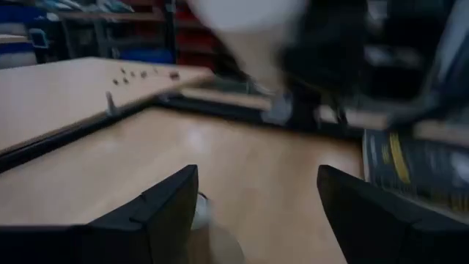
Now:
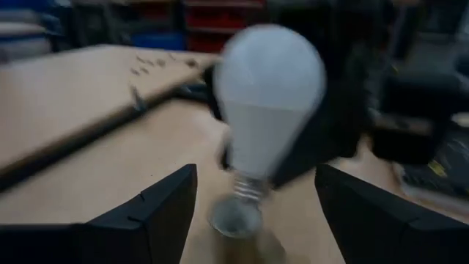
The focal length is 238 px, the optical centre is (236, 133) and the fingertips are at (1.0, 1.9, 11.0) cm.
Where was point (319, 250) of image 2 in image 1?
[280, 252]
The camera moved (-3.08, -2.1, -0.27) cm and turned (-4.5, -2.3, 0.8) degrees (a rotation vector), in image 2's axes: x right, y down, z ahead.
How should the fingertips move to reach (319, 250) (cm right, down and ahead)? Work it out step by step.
Match in image 1: (280, 252)
Lens distortion: small
Corrected for the turn = (280, 252) rotated by (4.5, 2.3, -0.8) degrees = (290, 230)
Parallax in x = 290 − 319 = -29 px
Pixels from centre = 290 − 236 = 54 px
Depth = (focal length × move right − pixels from centre × move ahead) ÷ parallax = (238 × (-3.08) − 54 × (-0.27)) ÷ (-29) = (-733.04 − (-14.58)) ÷ (-29) = -718.46 ÷ (-29) = 24.8 cm
Right of the camera ≈ 8.8 cm
Down from the camera ≈ 12.3 cm
Offset = (right, down, depth) − fingertips = (8.8, 12.3, 24.8) − (1.0, 1.9, 11.0) = (7.8, 10.4, 13.8) cm
Between the fingers? no
